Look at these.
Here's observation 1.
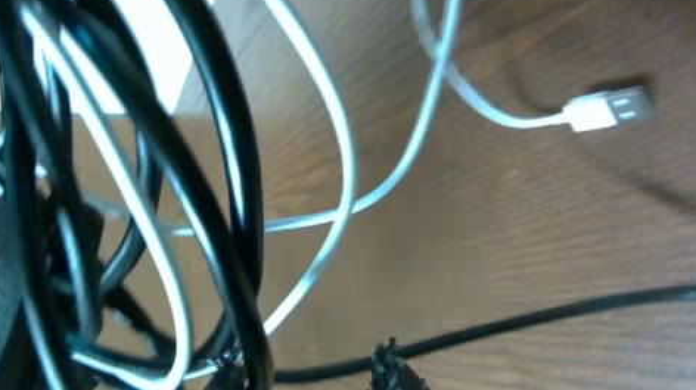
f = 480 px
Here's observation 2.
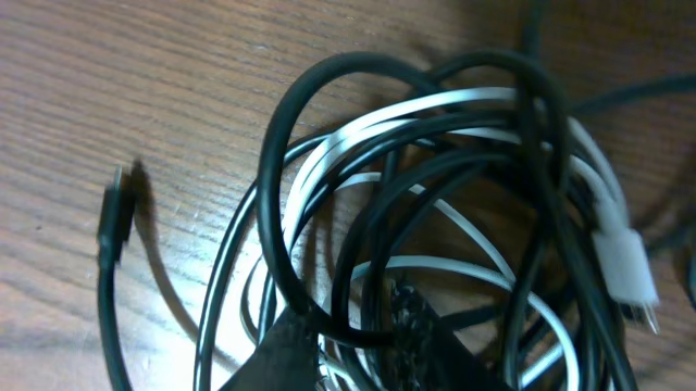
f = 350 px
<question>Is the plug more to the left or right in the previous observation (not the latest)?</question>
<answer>right</answer>
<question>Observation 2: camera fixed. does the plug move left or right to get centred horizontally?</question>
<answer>right</answer>
